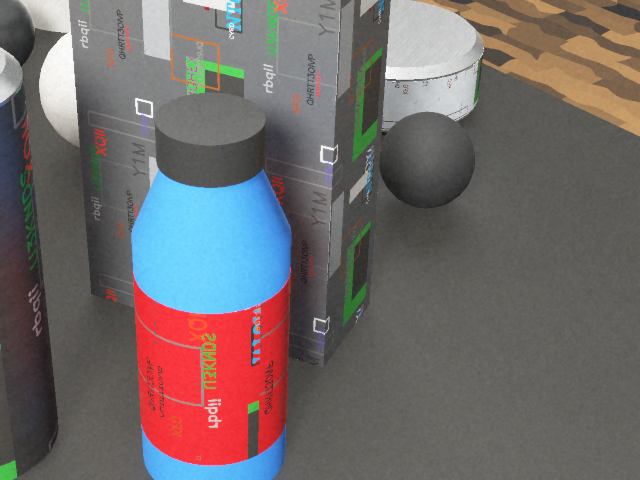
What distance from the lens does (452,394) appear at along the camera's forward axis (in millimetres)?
443

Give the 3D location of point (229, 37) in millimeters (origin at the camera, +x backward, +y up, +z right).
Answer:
(-399, 63, -28)

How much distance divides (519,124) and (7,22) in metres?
0.24

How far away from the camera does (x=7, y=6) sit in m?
0.61

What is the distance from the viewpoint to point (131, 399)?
0.43 m

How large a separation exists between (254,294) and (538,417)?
0.418ft

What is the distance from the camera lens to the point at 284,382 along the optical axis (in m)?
0.39

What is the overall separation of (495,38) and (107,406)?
2.06 metres

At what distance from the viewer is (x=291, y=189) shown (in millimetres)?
418

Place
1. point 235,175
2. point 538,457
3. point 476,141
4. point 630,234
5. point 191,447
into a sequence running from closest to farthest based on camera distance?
point 235,175, point 191,447, point 538,457, point 630,234, point 476,141

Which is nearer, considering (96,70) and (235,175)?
(235,175)

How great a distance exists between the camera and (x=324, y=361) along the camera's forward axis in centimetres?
45.1

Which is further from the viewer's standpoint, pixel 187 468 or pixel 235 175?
pixel 187 468

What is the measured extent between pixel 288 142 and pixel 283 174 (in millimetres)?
12

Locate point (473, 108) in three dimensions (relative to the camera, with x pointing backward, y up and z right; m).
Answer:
(-0.610, 0.062, 0.073)

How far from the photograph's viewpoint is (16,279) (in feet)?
1.19

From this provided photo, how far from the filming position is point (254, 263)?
354 mm

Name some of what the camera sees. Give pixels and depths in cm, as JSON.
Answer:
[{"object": "ball", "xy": [426, 159], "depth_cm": 51.7}]
